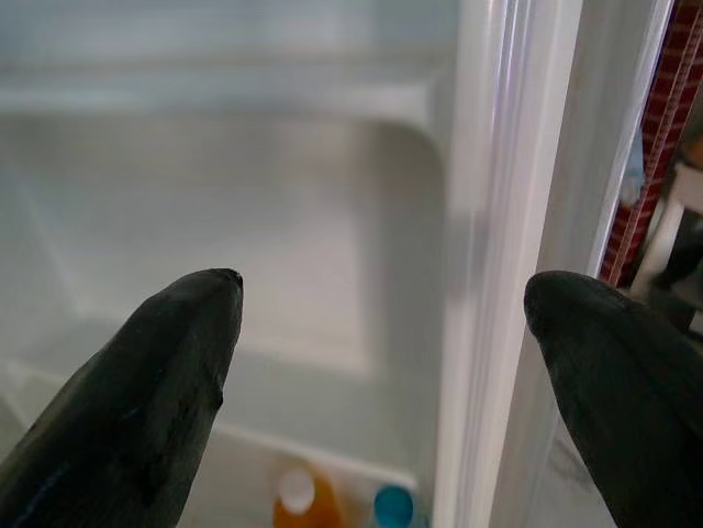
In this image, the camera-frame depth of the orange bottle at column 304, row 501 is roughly 38.3 cm.
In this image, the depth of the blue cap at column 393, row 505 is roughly 32.1 cm.
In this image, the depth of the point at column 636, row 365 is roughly 6.7 cm.
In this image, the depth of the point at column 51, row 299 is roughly 34.2 cm.
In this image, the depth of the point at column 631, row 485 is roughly 6.9 cm.
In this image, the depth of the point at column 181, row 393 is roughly 6.8 cm.
